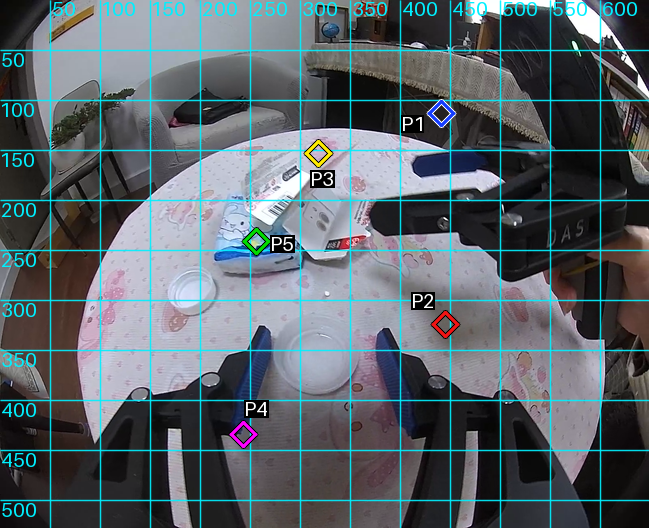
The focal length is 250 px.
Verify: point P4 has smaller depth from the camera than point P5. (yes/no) Yes
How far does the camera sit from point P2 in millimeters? Looking through the camera, point P2 is about 133 mm away.
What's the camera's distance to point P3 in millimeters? In camera coordinates, point P3 has a depth of 270 mm.
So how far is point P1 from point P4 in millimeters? Between point P1 and point P4, the distance is 1495 mm.
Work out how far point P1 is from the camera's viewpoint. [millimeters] As far as I can tell, point P1 is 1053 mm from the camera.
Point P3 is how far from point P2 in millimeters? The estimated distance from point P3 to point P2 is 231 mm.
